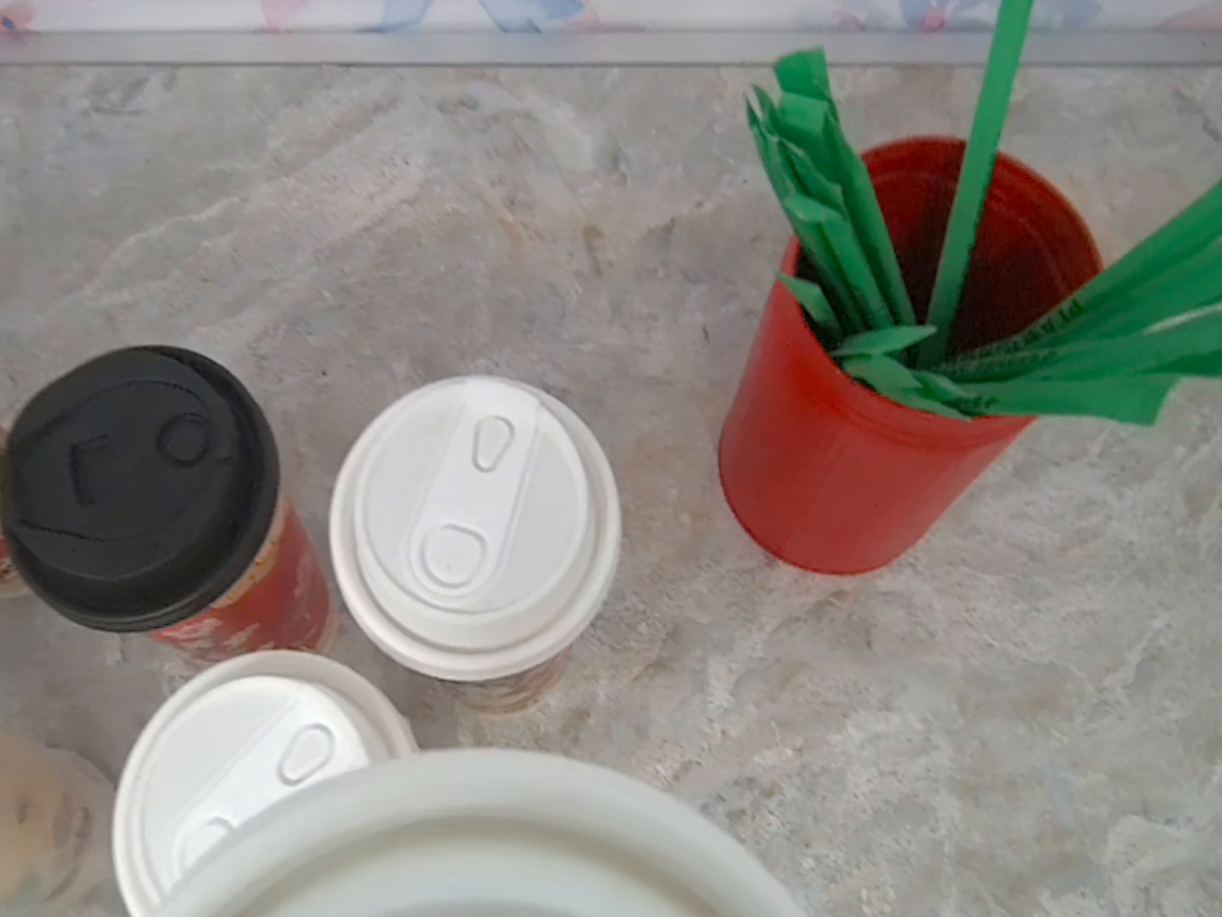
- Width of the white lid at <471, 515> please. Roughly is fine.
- 9 centimeters
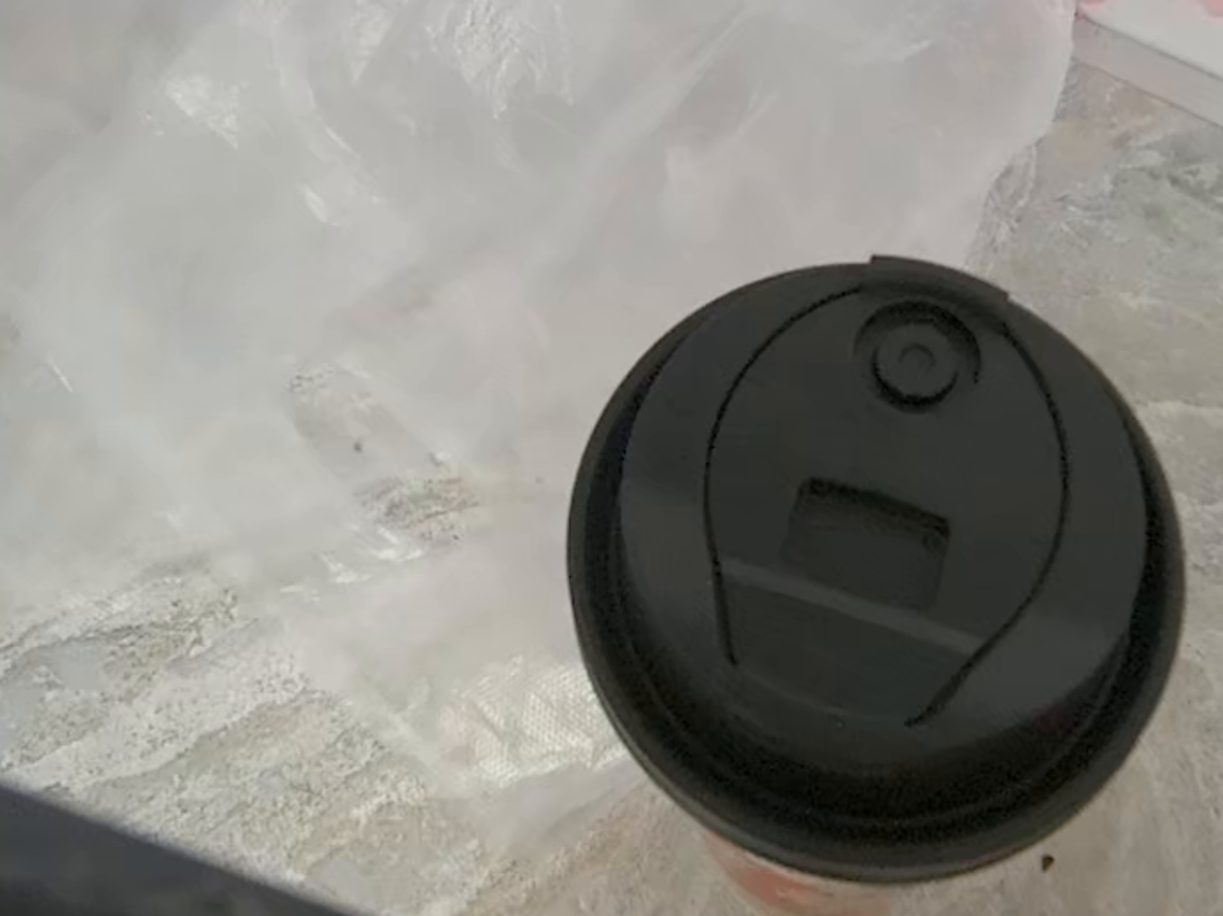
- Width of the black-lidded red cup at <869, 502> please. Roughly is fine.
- 9 centimeters
